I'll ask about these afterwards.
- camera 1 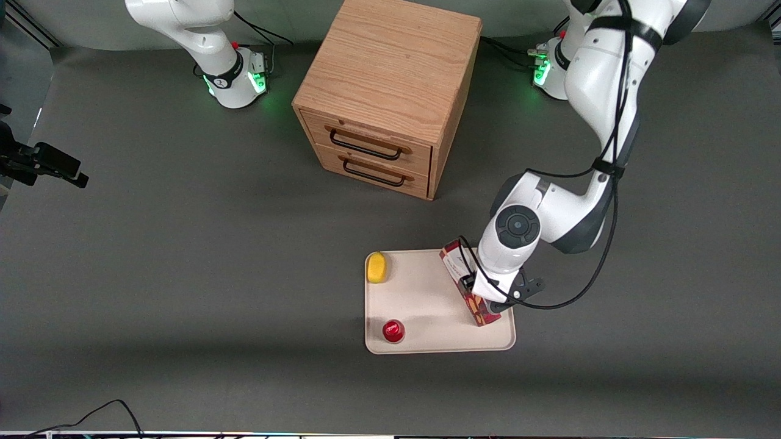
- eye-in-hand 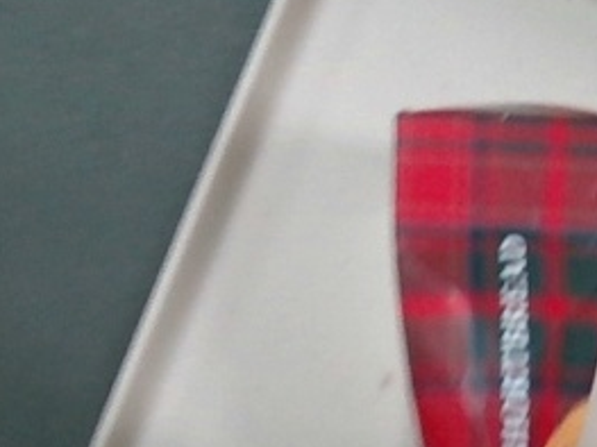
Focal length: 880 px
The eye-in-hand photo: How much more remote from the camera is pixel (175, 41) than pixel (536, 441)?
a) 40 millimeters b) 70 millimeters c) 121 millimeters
c
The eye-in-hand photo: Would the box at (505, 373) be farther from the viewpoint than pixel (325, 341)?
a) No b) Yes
a
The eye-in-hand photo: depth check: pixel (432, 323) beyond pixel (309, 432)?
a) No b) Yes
a
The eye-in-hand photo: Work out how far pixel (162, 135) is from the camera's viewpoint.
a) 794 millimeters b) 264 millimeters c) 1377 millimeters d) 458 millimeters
b
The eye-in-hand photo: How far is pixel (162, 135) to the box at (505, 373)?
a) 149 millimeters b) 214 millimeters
a
